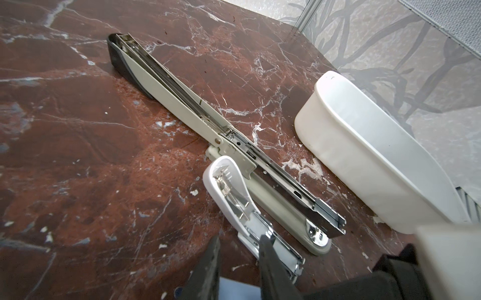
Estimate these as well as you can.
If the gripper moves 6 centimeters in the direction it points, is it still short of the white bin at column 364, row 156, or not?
yes
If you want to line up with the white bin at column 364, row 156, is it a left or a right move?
right
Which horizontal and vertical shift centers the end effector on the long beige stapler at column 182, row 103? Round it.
5 centimeters left, 5 centimeters up
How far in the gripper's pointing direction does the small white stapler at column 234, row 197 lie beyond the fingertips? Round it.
4 centimeters
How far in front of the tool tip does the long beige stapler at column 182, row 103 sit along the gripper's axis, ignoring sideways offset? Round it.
9 centimeters
